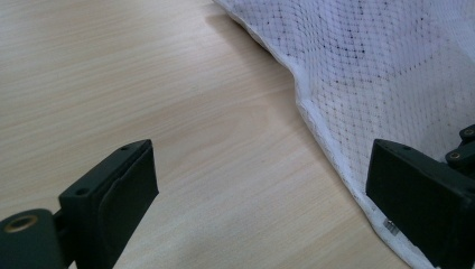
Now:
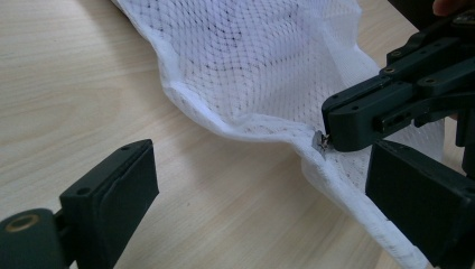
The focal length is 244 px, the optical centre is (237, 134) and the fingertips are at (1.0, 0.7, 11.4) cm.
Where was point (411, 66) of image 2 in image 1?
out of view
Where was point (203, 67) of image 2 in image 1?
[332, 83]
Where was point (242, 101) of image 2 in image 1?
[372, 114]
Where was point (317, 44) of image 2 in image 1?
[450, 46]
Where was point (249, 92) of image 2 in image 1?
[379, 104]
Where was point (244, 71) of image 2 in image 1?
[373, 84]
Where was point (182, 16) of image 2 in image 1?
[312, 43]
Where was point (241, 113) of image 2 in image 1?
[372, 127]
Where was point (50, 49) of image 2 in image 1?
[217, 80]
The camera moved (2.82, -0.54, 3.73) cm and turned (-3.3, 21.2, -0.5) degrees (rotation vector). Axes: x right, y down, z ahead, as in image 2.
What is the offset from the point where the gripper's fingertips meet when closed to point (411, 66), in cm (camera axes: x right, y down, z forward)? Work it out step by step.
Match in image 1: out of view, so can't triangulate
Estimated depth ≈ 13.1 cm
Right of the camera ≈ 9.5 cm
Down from the camera ≈ -3.7 cm
Offset = (right, down, depth) − fingertips = (9.5, -3.7, 13.1) − (1.0, 0.7, 11.4) = (8.5, -4.4, 1.7) cm
Is that point where the fingertips would close? no
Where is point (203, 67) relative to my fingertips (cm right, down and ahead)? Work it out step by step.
Match in image 1: (332, 83)
Lens distortion: small
Corrected for the turn = (332, 83) rotated by (3.3, -21.2, 0.5) degrees = (238, 72)
Disparity in x = 238 − 203 = 35 px
Pixels from centre = 238 − 237 = 1 px
Depth = (focal length × move right − pixels from centre × move ahead) / disparity = (244 × 2.82 − 1 × 3.73) / 35 = (688.08 − 3.73) / 35 = 684.35 / 35 = 19.6 cm
Right of the camera = (x − centre x) × depth / focal length = (203 − 237) × 19.6 / 244 = -2.7 cm
Down from the camera = (y − centre y) × depth / focal length = (67 − 134) × 19.6 / 244 = -5.4 cm
Offset = (right, down, depth) − fingertips = (-2.7, -5.4, 19.6) − (1.0, 0.7, 11.4) = (-3.7, -6.1, 8.2) cm
Is that point where the fingertips would close? no
